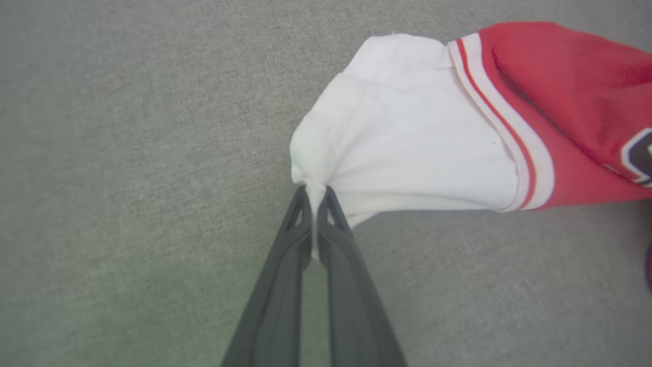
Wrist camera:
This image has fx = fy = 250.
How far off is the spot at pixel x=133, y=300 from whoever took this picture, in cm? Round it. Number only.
11
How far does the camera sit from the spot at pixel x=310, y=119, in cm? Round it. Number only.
12
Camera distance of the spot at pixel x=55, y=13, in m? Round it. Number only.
0.16
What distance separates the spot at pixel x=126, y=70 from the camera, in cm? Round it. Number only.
14
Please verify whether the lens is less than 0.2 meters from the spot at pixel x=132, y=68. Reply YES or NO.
YES
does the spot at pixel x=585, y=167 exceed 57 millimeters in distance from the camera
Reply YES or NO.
YES
